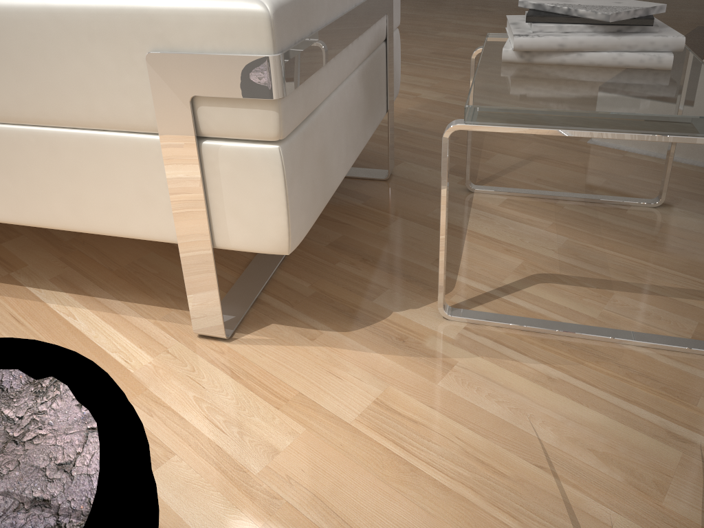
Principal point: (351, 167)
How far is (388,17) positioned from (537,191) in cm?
57

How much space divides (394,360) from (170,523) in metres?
0.40

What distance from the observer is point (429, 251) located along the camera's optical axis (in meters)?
1.28

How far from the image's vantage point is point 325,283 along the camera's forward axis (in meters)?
1.19

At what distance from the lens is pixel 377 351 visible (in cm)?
100

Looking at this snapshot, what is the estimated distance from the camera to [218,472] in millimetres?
798

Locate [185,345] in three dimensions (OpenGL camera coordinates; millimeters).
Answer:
(-285, -305, -1033)

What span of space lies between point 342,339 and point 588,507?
1.45 feet

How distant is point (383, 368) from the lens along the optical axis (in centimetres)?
97

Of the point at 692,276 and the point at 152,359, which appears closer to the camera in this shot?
the point at 152,359

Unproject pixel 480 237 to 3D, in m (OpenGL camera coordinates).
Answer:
(0.28, -0.15, -1.33)

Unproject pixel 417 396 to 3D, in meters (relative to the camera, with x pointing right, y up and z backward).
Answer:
(0.10, -0.35, -0.91)

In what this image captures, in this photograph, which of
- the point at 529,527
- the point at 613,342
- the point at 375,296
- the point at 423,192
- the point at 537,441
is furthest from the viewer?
the point at 423,192

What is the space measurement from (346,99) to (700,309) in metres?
0.74

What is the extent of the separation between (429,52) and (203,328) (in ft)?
7.19

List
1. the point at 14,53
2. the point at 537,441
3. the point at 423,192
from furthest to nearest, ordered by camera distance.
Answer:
the point at 423,192, the point at 14,53, the point at 537,441

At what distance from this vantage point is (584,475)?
78cm

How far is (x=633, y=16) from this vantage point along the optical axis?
1.05 meters

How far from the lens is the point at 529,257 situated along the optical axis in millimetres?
1248

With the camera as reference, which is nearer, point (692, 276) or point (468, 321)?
point (468, 321)

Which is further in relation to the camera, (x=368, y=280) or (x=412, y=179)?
(x=412, y=179)

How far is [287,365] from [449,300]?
0.33 metres

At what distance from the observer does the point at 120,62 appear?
0.87 meters
